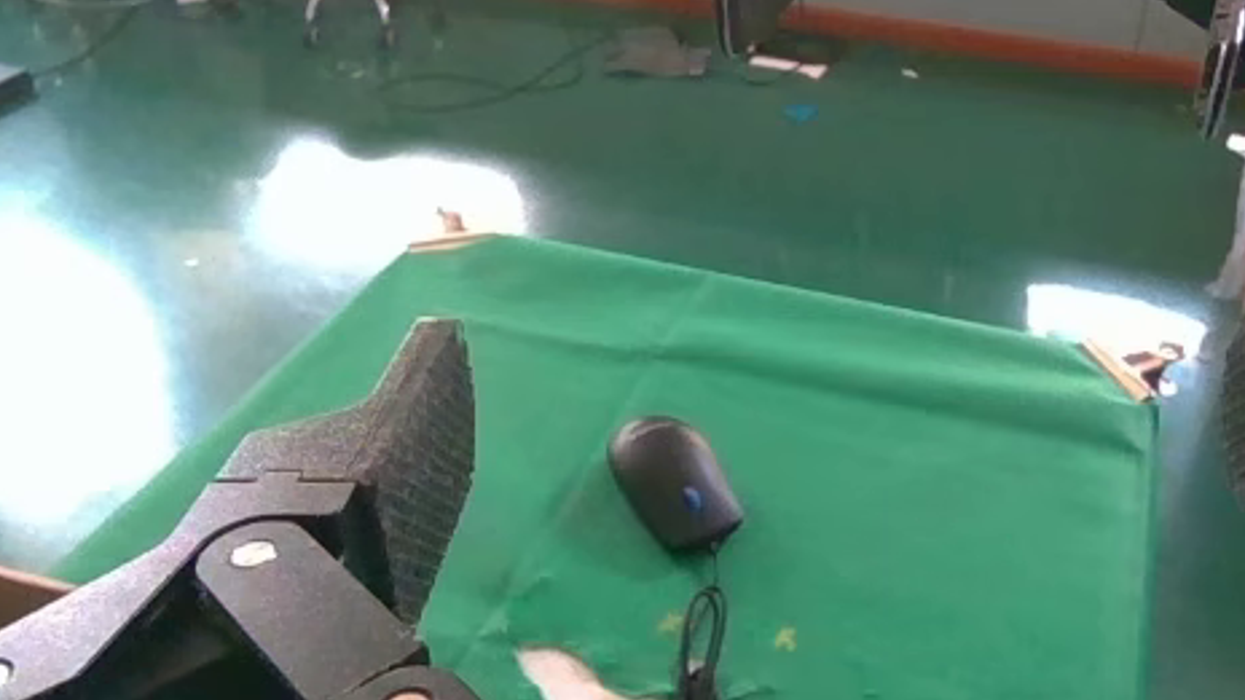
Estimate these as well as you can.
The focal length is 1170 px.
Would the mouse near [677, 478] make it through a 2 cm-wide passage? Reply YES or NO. NO
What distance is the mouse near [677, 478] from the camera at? approx. 70.1 cm
